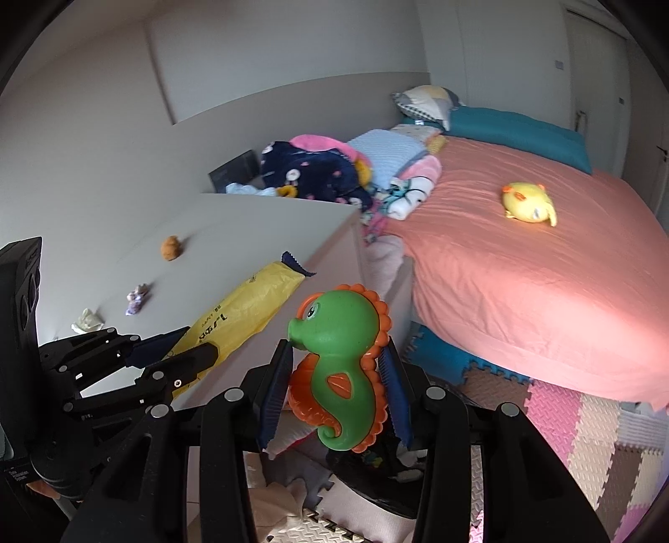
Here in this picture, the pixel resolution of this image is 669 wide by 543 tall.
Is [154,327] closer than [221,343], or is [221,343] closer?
[221,343]

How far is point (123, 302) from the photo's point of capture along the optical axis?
33.7 centimetres

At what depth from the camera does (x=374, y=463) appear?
2.223 feet

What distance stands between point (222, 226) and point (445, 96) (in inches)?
73.30

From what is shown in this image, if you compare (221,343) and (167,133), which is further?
(167,133)

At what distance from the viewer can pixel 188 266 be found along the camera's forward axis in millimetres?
361

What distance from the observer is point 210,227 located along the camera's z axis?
438 millimetres

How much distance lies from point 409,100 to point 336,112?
750 mm

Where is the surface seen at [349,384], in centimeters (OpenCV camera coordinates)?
(0.6, 4.2, 9.9)

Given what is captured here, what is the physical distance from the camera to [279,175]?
657 millimetres

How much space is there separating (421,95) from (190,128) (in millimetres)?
1547

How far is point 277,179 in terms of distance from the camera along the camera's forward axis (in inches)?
26.08

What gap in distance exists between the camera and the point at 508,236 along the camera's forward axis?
67.0 centimetres

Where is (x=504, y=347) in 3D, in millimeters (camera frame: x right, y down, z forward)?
(576, 224, 715)

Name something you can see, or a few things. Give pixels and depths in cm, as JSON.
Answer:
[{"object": "pink sheet", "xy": [523, 267], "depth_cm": 58.1}, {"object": "yellow plush toy", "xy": [528, 201], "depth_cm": 65.0}]

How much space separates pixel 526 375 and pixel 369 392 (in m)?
1.052

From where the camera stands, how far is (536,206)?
25.11 inches

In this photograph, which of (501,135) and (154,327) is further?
(501,135)
